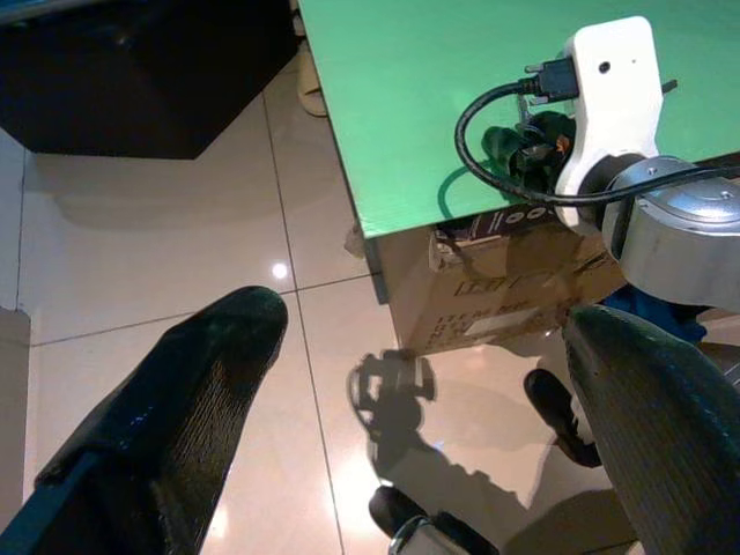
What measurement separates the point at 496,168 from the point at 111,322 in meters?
0.783

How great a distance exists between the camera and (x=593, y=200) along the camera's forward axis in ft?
0.820

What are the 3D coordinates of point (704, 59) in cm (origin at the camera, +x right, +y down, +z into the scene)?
(27.1, -18.2, 38.5)

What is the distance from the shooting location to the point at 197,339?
0.073 meters

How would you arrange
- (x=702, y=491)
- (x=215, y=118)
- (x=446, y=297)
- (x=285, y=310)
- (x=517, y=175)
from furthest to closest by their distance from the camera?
1. (x=215, y=118)
2. (x=446, y=297)
3. (x=517, y=175)
4. (x=285, y=310)
5. (x=702, y=491)

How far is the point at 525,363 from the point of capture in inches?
33.10

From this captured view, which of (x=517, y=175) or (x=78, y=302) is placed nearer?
(x=517, y=175)

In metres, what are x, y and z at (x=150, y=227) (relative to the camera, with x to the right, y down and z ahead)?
(-0.433, -0.102, 0.908)

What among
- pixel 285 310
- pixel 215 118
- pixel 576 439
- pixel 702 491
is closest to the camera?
pixel 702 491

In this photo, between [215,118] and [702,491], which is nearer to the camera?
[702,491]

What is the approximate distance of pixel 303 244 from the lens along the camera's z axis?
2.972ft

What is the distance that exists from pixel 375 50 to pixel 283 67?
0.724 m

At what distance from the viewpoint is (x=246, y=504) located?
767 millimetres

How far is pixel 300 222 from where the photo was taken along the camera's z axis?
918 mm

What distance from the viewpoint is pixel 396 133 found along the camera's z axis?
35.5 cm

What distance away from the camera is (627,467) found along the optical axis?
7.8 centimetres

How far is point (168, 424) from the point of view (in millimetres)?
61

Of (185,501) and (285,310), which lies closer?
(185,501)

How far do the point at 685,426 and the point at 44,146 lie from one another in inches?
45.15

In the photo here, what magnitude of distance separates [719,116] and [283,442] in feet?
2.385

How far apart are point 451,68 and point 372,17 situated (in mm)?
84

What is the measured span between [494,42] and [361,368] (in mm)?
586

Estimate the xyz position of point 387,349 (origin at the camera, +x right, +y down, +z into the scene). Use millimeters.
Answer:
(23, 125, 848)
